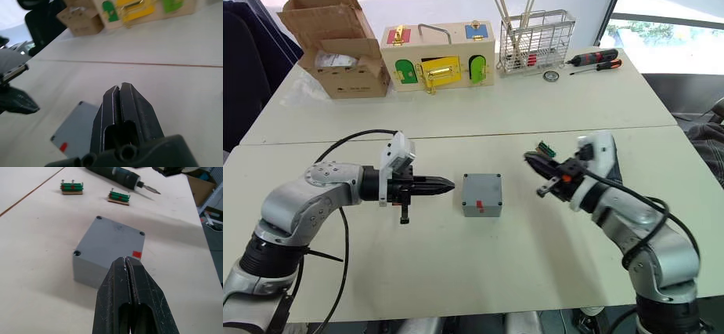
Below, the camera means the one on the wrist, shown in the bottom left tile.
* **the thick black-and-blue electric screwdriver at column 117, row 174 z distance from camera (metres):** 0.351
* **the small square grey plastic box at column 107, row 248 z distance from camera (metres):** 0.151
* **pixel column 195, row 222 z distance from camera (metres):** 0.346
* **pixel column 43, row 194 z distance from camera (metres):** 0.271
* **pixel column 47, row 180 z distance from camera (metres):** 0.305
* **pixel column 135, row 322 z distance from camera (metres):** 0.061
